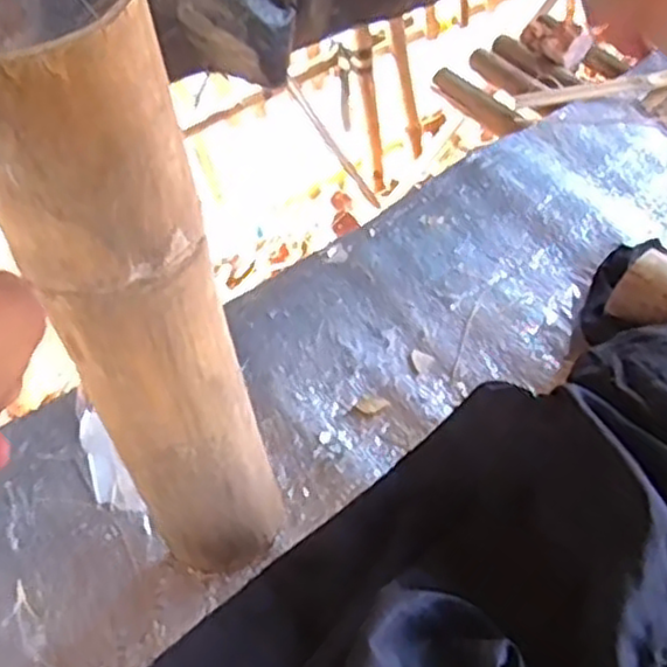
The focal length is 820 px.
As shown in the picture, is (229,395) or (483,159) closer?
(229,395)

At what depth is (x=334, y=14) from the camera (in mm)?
1412

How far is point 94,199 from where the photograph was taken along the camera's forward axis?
44.5 centimetres

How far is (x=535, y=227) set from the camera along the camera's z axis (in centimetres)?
98.9

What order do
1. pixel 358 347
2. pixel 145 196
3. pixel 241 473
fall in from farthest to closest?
pixel 358 347 → pixel 241 473 → pixel 145 196

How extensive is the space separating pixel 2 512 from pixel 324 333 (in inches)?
14.61

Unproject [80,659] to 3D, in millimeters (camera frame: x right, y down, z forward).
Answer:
(-217, 279, 716)

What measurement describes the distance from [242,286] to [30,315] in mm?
1356

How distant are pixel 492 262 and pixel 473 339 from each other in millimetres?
121

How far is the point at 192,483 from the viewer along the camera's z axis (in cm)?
64.8

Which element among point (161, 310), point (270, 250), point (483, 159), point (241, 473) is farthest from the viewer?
point (270, 250)

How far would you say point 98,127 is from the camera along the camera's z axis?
418 mm

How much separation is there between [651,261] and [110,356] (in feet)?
1.814

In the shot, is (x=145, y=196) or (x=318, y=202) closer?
(x=145, y=196)

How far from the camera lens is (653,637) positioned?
0.507m

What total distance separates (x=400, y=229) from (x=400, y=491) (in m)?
0.373

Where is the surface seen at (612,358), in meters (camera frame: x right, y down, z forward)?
(0.240, 0.021, 0.694)

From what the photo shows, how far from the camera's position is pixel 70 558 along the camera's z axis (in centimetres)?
78.2

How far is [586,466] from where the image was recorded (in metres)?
0.608

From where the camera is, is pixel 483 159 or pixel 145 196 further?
pixel 483 159

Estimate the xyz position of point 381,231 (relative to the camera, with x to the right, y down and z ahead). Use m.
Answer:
(0.060, -0.127, 1.015)

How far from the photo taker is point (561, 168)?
1.067 metres

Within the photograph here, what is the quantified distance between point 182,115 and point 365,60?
364 millimetres
